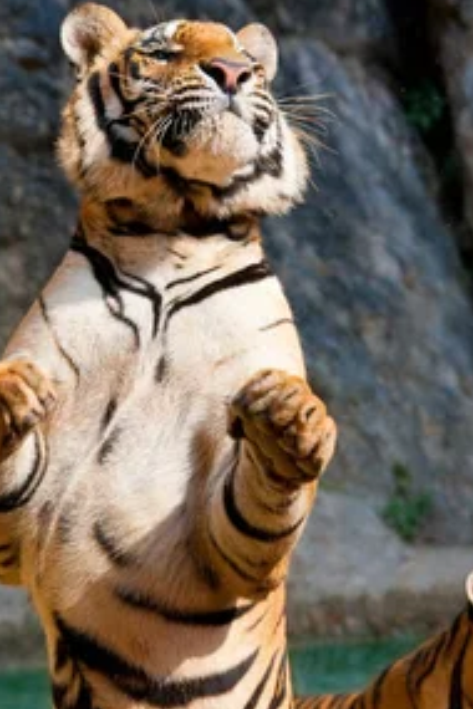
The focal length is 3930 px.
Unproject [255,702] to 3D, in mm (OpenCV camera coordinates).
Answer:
(29, 543, 6107)

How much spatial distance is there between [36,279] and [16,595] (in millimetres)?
3111

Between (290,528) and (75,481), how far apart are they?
1.63ft

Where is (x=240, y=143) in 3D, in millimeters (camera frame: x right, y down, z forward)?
(6, -341, 6330)

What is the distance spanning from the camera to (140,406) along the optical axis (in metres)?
6.09

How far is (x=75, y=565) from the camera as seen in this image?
19.7 ft

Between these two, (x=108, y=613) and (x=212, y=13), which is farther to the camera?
(x=212, y=13)

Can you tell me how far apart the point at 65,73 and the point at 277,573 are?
20.6 m

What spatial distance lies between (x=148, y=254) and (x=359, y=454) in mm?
20281

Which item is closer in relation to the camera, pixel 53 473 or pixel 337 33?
pixel 53 473

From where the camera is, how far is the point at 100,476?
6.02m

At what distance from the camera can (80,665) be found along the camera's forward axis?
598 centimetres

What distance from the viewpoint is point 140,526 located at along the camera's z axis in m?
5.98

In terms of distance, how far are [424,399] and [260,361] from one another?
69.6 ft

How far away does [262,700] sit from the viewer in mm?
6138

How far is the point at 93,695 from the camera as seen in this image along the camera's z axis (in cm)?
596

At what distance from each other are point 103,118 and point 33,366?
75 centimetres

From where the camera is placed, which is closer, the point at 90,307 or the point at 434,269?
the point at 90,307

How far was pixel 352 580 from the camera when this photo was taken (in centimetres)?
2425

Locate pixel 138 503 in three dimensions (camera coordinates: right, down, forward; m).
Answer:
(-0.15, 0.23, 5.99)

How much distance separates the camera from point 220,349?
618 cm
